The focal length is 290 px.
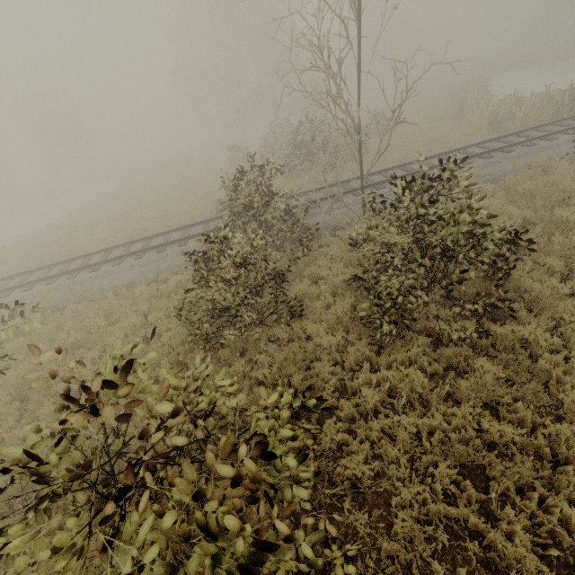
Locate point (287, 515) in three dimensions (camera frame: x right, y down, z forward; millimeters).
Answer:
(-4, 1892, 2389)

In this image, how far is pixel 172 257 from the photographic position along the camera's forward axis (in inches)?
482

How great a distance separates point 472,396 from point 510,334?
1.69 m

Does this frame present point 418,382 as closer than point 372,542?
No

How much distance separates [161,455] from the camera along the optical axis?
2.14m

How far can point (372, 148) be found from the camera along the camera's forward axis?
65.6ft

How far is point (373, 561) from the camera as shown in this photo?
12.8 ft

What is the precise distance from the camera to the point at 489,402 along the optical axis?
16.8ft

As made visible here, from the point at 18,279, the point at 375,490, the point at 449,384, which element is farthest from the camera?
the point at 18,279

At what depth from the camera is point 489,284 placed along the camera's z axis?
6852mm

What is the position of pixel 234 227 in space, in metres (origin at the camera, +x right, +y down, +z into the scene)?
(-1.80, -2.04, 9.84)

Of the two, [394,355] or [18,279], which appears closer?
[394,355]

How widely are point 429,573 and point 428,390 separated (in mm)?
2598

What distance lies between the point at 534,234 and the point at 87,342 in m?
13.8

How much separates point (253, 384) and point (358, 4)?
8.72 meters

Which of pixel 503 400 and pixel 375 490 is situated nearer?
pixel 375 490

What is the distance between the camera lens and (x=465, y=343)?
228 inches

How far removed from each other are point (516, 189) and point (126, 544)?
14185mm

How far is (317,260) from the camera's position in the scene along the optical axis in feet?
32.2

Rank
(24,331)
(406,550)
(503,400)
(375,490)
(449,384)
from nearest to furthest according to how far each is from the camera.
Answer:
(406,550)
(375,490)
(503,400)
(449,384)
(24,331)
